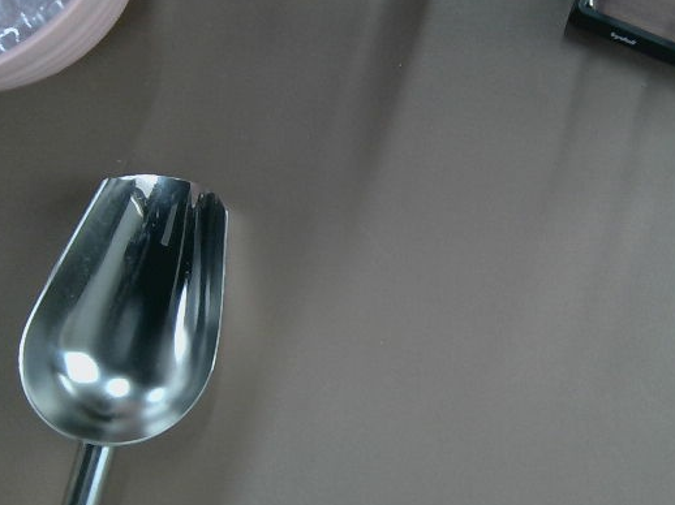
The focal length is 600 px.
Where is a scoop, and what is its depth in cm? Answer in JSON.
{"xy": [129, 324], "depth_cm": 32.2}
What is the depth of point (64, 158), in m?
0.342
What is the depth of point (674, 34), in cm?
35.1
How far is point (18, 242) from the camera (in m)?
0.341
